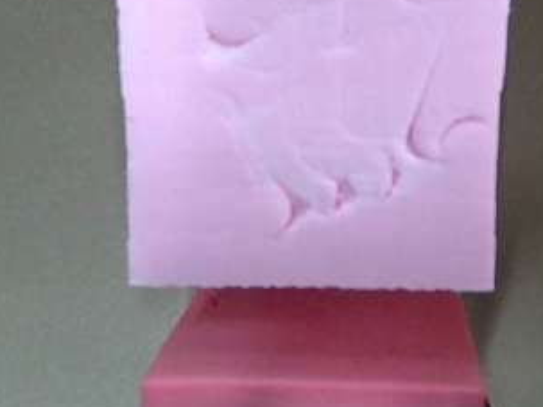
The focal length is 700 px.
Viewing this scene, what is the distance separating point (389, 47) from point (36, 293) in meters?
0.123

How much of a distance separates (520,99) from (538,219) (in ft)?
0.098

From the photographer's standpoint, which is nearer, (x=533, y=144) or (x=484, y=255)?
(x=484, y=255)

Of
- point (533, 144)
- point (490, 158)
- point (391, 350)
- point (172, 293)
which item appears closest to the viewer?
point (490, 158)

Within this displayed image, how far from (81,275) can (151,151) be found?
8.2cm

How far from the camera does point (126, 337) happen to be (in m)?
0.186

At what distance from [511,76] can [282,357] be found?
0.278 ft

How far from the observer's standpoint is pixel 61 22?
0.553 ft

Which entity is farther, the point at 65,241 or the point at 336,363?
the point at 65,241

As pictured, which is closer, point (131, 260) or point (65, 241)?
point (131, 260)

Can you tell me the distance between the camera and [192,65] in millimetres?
107

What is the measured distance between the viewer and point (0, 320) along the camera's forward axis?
0.189 metres

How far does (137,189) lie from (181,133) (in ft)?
0.038

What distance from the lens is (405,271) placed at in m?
0.110

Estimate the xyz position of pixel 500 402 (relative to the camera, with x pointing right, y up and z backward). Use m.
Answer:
(0.060, -0.052, -0.176)

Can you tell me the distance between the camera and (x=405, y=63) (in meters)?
0.102

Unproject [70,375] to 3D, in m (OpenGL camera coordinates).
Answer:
(-0.051, -0.045, -0.190)

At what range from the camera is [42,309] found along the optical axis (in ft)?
0.614

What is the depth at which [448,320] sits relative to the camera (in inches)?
5.39

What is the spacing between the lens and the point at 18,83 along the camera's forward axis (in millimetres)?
174

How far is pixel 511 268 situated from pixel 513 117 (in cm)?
3.8

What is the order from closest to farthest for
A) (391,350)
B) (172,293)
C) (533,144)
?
(391,350), (533,144), (172,293)

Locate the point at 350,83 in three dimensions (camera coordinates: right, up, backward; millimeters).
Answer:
(12, 18, -104)
